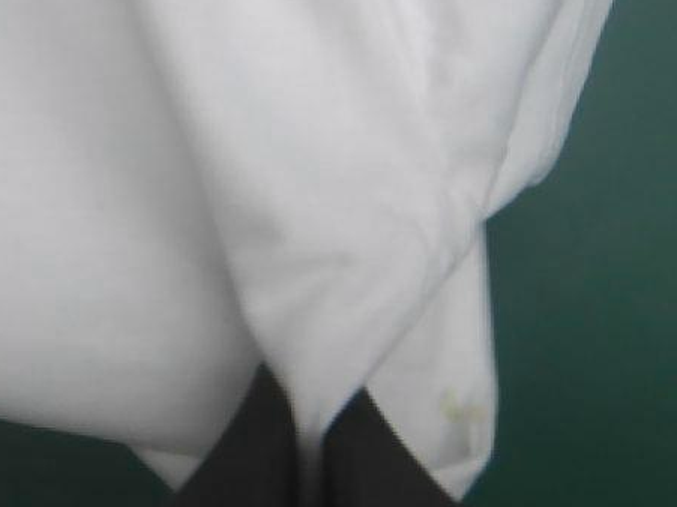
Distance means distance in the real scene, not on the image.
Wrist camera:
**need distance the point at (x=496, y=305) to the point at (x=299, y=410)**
0.109 m

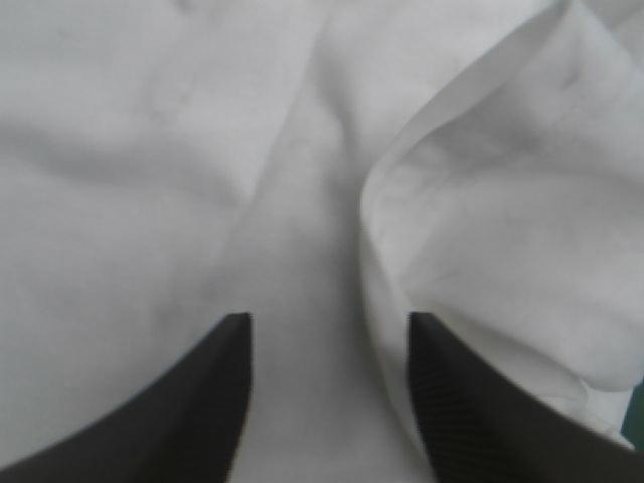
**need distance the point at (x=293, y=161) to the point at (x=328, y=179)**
0.013 m

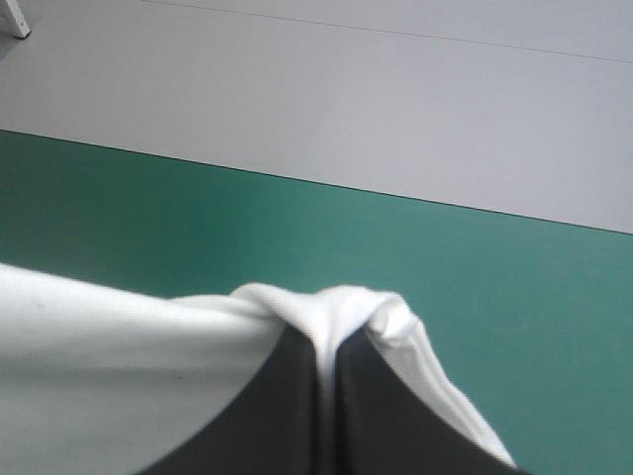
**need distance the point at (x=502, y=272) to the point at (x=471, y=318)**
0.075 m

